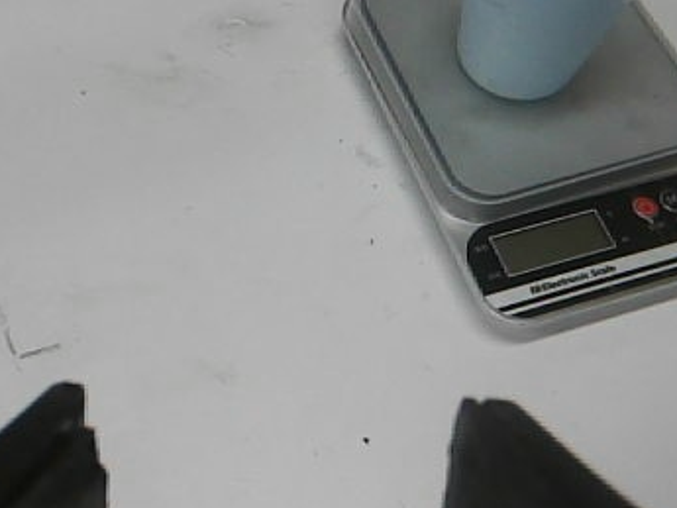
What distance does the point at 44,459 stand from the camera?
97mm

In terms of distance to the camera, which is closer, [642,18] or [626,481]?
[626,481]

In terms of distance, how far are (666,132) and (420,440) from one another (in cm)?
18.6

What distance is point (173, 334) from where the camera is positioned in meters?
0.41

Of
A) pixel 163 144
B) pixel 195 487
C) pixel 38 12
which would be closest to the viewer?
pixel 195 487

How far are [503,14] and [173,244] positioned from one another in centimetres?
17.6

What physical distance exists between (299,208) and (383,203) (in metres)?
0.04

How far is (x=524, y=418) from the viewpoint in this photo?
109 mm

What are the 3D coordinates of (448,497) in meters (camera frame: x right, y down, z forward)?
(0.013, 0.030, 0.120)

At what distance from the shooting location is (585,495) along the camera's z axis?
0.09m

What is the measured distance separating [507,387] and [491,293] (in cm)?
4.1

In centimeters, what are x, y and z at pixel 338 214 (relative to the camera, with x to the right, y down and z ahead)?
(0.0, -1.9, 45.5)

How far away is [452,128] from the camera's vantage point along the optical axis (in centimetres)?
44.1

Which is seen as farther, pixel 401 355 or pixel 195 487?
pixel 401 355

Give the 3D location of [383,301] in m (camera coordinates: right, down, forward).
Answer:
(0.020, 0.021, 0.435)

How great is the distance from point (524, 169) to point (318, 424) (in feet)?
0.48

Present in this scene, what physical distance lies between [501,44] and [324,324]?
0.471 feet

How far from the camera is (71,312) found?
415 millimetres

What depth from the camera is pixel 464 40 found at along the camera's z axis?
1.449ft

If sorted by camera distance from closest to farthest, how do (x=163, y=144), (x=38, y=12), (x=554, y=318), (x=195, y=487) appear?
(x=195, y=487) → (x=554, y=318) → (x=163, y=144) → (x=38, y=12)

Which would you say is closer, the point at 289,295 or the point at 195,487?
the point at 195,487

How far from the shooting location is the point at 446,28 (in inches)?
18.49

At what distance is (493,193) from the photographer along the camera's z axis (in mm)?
427
